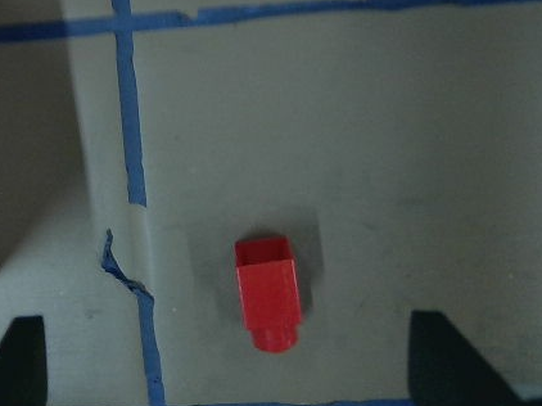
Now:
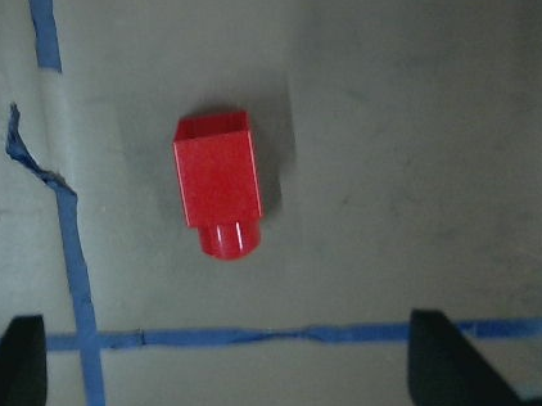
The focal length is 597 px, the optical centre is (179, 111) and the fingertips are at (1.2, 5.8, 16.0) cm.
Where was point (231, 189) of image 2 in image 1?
[279, 303]
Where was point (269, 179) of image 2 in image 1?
[303, 289]
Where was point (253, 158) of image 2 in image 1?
[295, 280]
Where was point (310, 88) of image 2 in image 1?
[334, 220]
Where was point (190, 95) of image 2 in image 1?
[244, 224]
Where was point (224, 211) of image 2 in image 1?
[272, 318]
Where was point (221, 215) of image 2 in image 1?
[270, 321]
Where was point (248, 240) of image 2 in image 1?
[289, 339]
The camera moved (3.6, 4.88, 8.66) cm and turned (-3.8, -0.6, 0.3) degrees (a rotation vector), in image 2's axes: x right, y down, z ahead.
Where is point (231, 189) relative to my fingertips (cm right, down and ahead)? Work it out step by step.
Same point in image 1: (279, 303)
Lens distortion: small
With the camera's turn undone = (279, 303) rotated by (3.8, 0.6, -0.3) degrees = (284, 260)
Disparity in y = 260 - 189 = 71 px
Pixels from centre = 260 - 111 = 149 px
Depth = (focal length × move down - pixels from centre × move ahead) / disparity = (597 × 4.88 - 149 × 8.66) / 71 = (2913.36 - 1290.34) / 71 = 1623.02 / 71 = 22.9 cm
Right of the camera = (x - centre x) × depth / focal length = (231 - 179) × 22.9 / 597 = 2.0 cm
Down from the camera = (y - centre y) × depth / focal length = (189 - 111) × 22.9 / 597 = 3.0 cm
From the fingertips = (right, down, depth) - fingertips = (2.0, 3.0, 22.9) - (1.2, 5.8, 16.0) = (0.8, -2.8, 6.9) cm
If I closed now, would that point be between the fingertips? no
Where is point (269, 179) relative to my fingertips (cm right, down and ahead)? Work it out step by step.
Same point in image 1: (303, 289)
Lens distortion: small
With the camera's turn undone = (303, 289) rotated by (3.8, 0.6, -0.3) degrees = (308, 246)
Disparity in y = 246 - 179 = 67 px
Pixels from centre = 246 - 111 = 135 px
Depth = (focal length × move down - pixels from centre × move ahead) / disparity = (597 × 4.88 - 135 × 8.66) / 67 = (2913.36 - 1169.1) / 67 = 1744.26 / 67 = 26.0 cm
Right of the camera = (x - centre x) × depth / focal length = (269 - 179) × 26.0 / 597 = 3.9 cm
Down from the camera = (y - centre y) × depth / focal length = (179 - 111) × 26.0 / 597 = 3.0 cm
From the fingertips = (right, down, depth) - fingertips = (3.9, 3.0, 26.0) - (1.2, 5.8, 16.0) = (2.7, -2.8, 10.0) cm
If I closed now, would that point be between the fingertips? no
